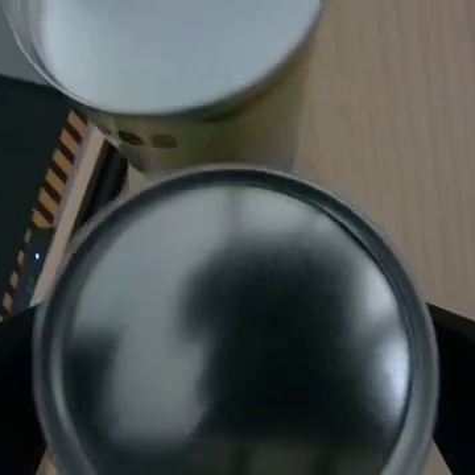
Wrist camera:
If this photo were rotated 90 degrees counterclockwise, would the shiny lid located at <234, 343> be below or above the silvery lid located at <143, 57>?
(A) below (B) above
B
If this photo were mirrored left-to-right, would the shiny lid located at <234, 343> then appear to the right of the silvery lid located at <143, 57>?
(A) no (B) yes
A
